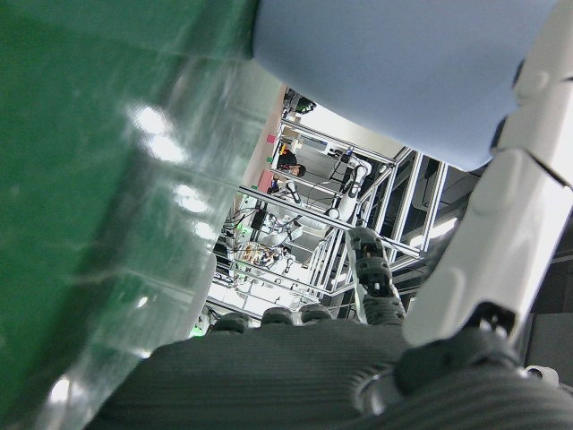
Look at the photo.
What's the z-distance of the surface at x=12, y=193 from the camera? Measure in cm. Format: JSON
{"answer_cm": 7.8}
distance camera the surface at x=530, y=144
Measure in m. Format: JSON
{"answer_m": 0.085}
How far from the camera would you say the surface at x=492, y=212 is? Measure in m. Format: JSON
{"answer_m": 0.084}
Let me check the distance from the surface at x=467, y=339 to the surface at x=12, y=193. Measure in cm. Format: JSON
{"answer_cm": 9.0}
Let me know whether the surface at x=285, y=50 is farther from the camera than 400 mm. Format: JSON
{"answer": false}
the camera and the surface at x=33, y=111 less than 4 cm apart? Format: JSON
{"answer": false}
